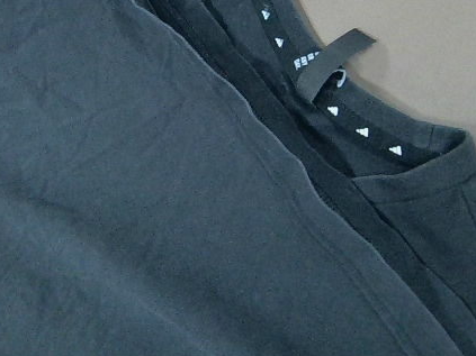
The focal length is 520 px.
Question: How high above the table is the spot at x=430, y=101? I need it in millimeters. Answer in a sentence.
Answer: It's 0 mm up.

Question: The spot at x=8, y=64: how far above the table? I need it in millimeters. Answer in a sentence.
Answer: It's 16 mm up.

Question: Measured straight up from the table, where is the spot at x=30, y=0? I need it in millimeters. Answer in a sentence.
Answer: Its height is 16 mm.

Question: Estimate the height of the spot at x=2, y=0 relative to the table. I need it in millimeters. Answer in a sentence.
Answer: Its height is 17 mm.

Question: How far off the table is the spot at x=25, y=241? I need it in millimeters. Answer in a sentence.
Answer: It's 15 mm up.

